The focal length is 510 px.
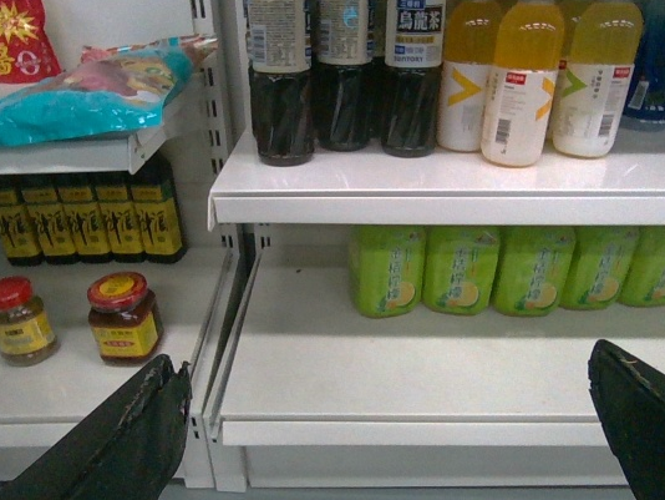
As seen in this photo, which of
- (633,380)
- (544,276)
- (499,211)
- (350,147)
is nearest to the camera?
(633,380)

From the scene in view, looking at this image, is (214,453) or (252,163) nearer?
(252,163)

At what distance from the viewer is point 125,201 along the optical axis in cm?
81.6

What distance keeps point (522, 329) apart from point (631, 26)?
15.83 inches

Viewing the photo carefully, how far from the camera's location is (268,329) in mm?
728

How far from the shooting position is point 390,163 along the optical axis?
564 mm

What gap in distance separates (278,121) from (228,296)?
0.364m

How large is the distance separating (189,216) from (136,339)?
0.316 m

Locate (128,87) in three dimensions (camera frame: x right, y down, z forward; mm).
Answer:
(-199, -159, 488)

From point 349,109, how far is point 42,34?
1.532 ft

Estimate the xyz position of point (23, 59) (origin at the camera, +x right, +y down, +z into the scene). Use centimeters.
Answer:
(-43.5, -26.8, 70.0)

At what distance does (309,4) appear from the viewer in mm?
504

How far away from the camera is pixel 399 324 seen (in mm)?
728

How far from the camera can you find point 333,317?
0.747 meters

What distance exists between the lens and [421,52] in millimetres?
522

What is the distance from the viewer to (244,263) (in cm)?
92.5

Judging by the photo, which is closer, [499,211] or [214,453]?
[499,211]

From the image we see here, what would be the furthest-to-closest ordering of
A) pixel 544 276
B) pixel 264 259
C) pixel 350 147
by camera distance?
pixel 264 259
pixel 544 276
pixel 350 147

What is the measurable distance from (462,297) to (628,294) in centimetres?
26.0

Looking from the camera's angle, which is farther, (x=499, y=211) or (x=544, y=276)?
(x=544, y=276)

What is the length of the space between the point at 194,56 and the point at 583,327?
2.213ft

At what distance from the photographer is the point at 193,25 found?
0.758m

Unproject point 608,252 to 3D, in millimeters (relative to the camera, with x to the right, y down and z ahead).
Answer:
(384, 3, 692)
